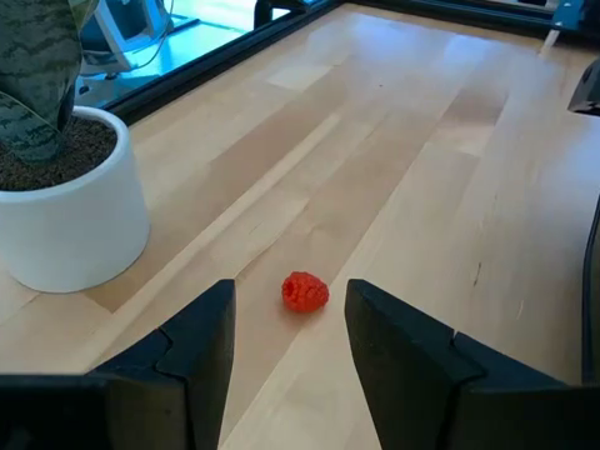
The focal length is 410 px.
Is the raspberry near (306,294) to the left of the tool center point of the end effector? No.
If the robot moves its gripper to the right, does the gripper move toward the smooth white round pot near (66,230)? No.
